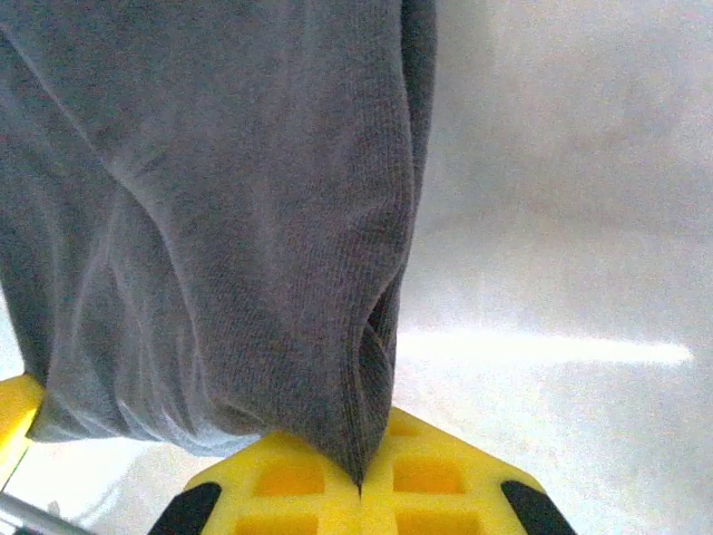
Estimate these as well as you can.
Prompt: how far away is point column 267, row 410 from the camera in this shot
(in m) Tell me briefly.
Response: Roughly 0.089 metres from the viewpoint.

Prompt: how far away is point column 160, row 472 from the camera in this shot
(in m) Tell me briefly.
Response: Roughly 0.283 metres from the viewpoint.

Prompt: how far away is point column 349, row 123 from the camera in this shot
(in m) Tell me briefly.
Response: Roughly 0.105 metres from the viewpoint.

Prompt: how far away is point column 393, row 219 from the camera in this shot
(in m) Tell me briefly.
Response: Roughly 0.094 metres from the viewpoint.

